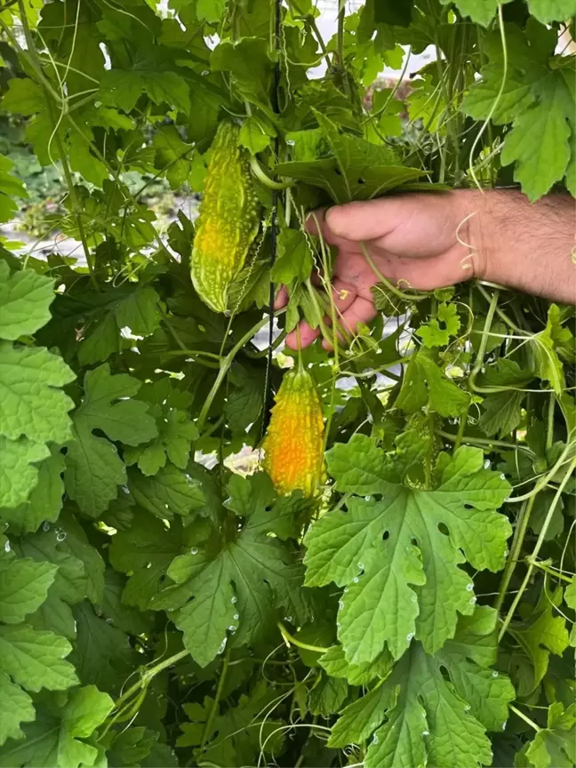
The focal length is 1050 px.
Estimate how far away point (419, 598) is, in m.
0.67
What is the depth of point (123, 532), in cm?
75.6
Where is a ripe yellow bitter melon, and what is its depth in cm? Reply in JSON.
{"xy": [224, 220], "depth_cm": 73.1}
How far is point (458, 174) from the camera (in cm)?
77.3
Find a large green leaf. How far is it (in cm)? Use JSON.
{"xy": [404, 548], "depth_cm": 66.5}
